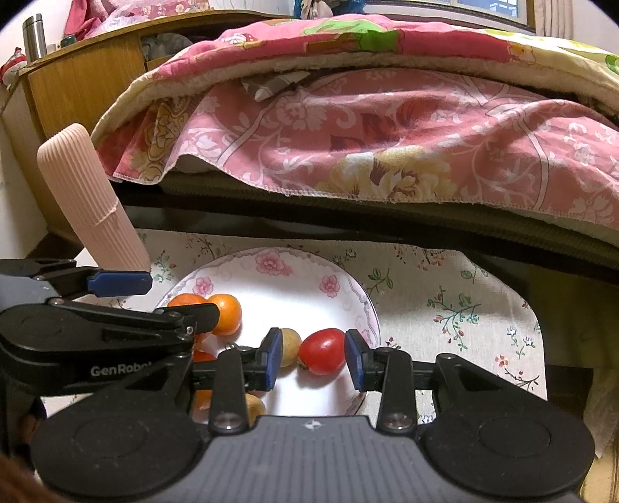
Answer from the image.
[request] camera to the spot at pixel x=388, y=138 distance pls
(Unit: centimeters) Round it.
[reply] 18
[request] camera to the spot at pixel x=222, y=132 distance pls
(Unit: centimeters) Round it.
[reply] 20
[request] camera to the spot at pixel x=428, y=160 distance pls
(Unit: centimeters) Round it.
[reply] 16
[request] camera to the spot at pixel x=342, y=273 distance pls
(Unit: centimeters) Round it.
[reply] 22
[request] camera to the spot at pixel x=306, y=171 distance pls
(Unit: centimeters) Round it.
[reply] 19
